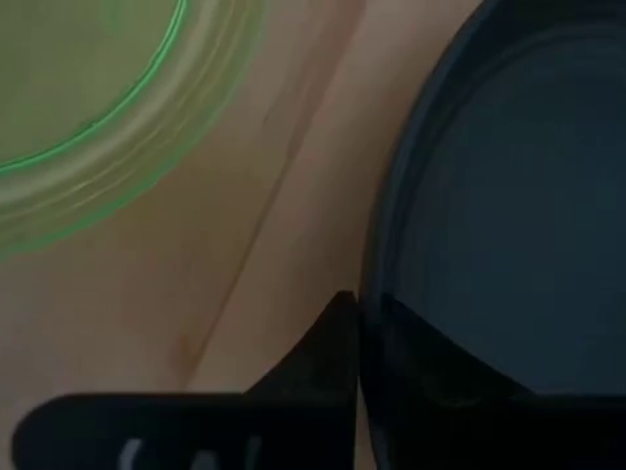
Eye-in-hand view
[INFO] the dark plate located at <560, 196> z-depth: 14cm
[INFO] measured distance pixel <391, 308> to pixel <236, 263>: 5cm
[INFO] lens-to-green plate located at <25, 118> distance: 10cm
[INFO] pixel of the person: Can't see any person
